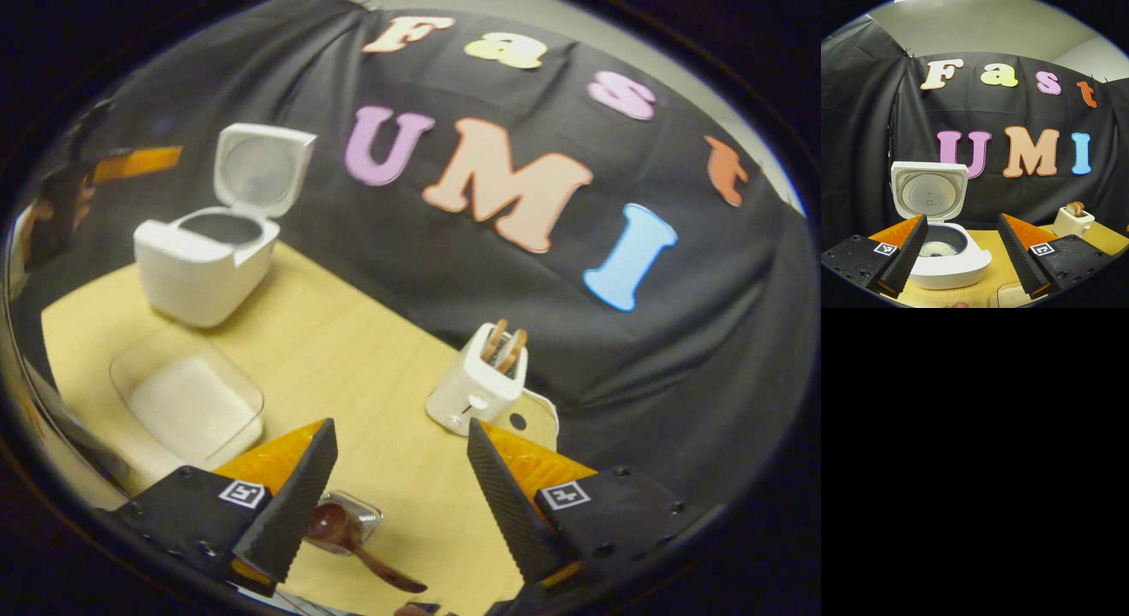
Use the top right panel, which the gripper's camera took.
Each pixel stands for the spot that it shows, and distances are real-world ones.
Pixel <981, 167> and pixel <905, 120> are 21.5 inches apart.
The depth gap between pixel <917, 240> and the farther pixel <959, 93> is 26.1 inches.
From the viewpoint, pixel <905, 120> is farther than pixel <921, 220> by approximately 23.8 inches.
